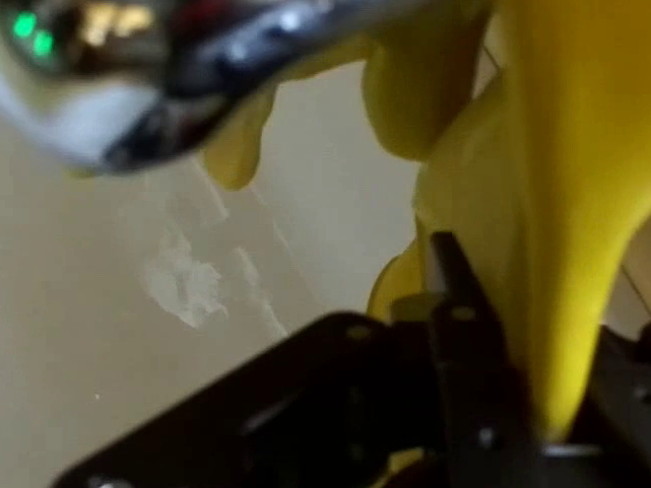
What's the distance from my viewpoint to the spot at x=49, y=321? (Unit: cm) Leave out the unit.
40.7
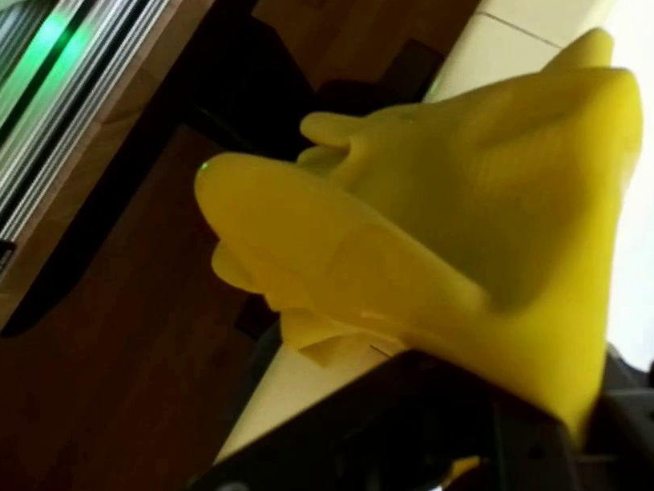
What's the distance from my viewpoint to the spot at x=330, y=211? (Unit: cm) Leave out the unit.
11.8
